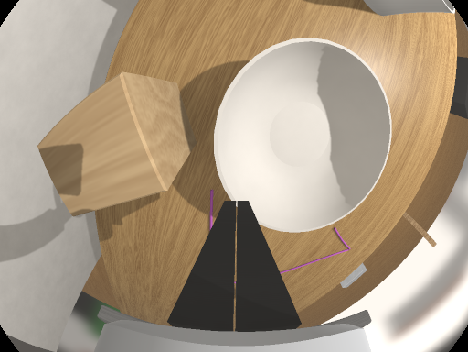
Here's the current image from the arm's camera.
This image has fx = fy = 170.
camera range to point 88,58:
27.4cm
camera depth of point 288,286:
30.7cm
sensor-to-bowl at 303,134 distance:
16.5cm
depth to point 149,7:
10.1cm
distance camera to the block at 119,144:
7.0cm
